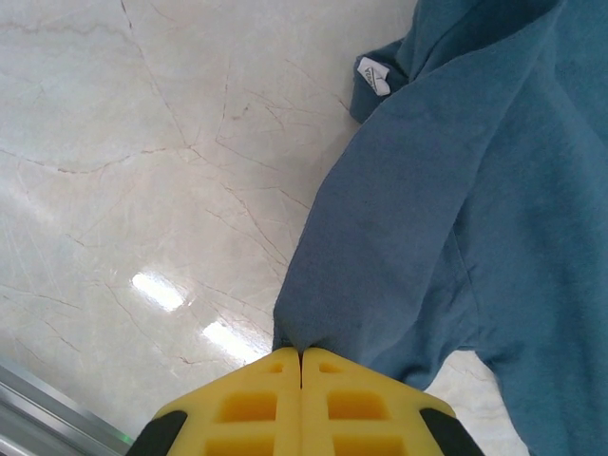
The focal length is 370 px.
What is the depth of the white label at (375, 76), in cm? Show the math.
Real size ≈ 1.1 cm
Endpoints: (368, 82), (386, 67)
Size in pixels = sqrt((386 - 368)^2 + (82 - 67)^2) = 23 px
Distance = focal length * real size / size in pixels = 370 * 1.1 / 23 = 17.7 cm
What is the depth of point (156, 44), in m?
0.177
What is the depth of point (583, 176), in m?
0.174
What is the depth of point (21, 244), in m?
0.187
